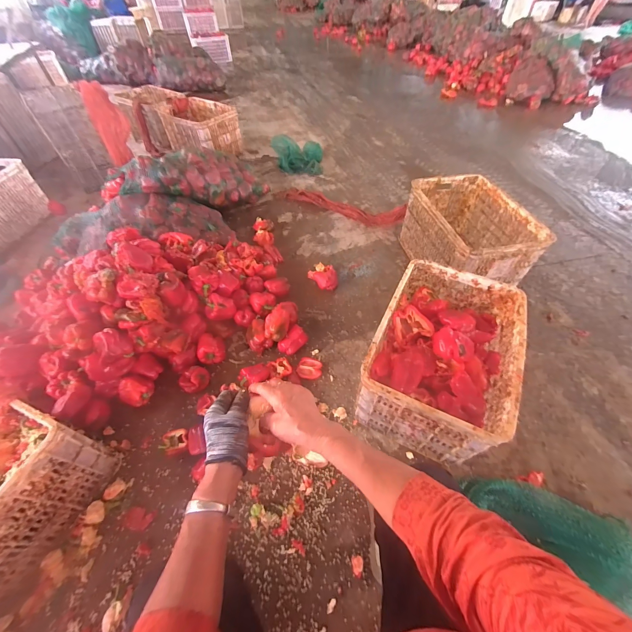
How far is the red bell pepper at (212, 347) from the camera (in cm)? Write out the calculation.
Edge pixels: (209, 333), (209, 365)
Actual size ~ 11.6 cm
Size in the image = 365 - 333 = 32 px
Focal length ~ 290 px
Distance from the camera = focal length * actual size / size in the image = 290 * 11.6 / 32 = 105.1 cm
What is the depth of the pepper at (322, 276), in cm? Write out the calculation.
Edge pixels: (307, 276), (337, 276)
Actual size ~ 13.7 cm
Size in the image = 337 - 307 = 30 px
Distance from the camera = focal length * actual size / size in the image = 290 * 13.7 / 30 = 132.4 cm
